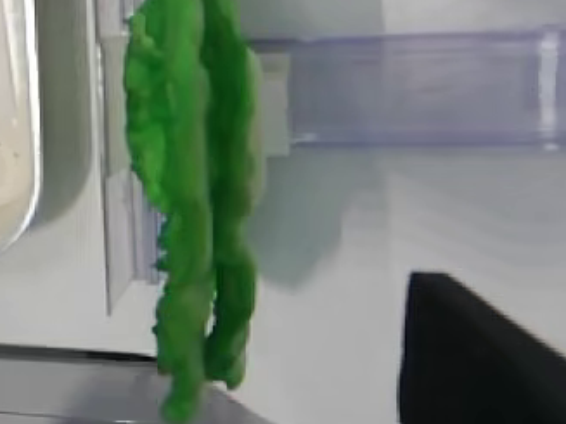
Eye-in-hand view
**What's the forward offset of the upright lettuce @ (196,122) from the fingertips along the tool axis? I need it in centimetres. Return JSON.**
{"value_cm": 2.5}

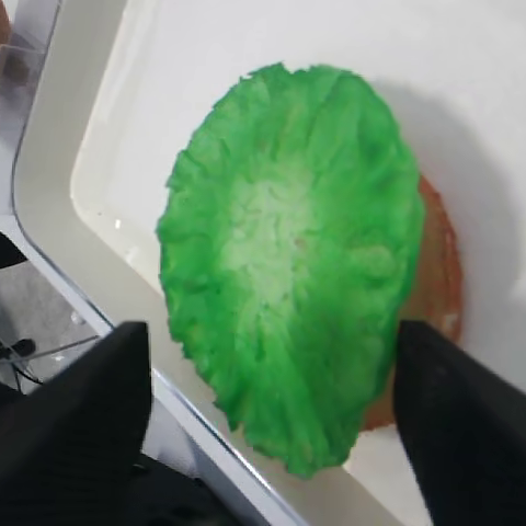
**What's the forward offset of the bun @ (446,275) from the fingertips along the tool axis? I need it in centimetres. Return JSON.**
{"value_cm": 3.9}

